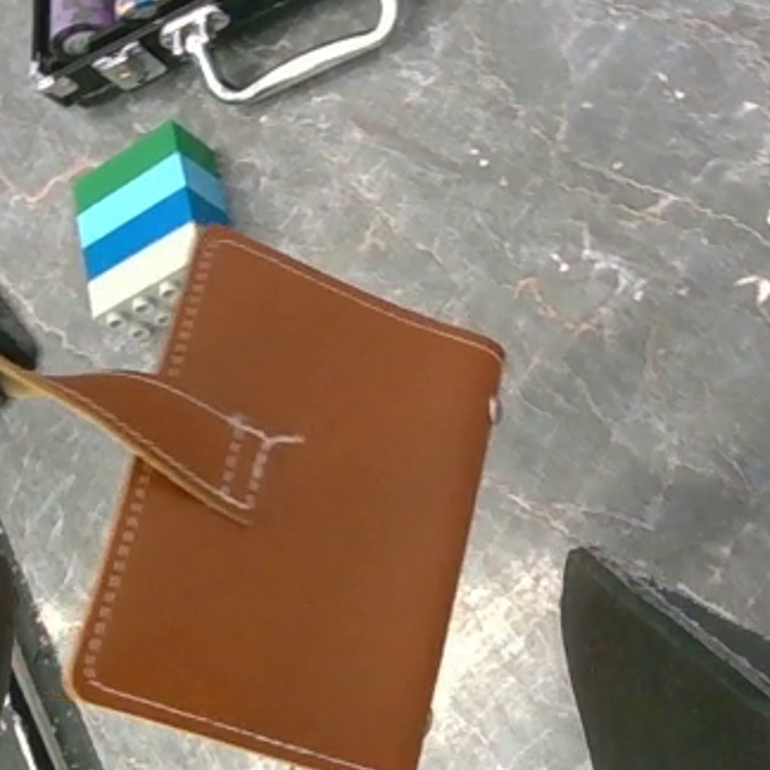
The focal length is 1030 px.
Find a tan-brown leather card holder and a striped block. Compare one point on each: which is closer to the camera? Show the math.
Tan-brown leather card holder: at (305, 424), depth ≈ 21.4 cm
Striped block: at (150, 196), depth ≈ 47.2 cm
Depths: 21.4 < 47.2
Answer: tan-brown leather card holder
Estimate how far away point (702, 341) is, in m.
0.35
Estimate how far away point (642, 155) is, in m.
0.38
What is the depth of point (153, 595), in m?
0.19
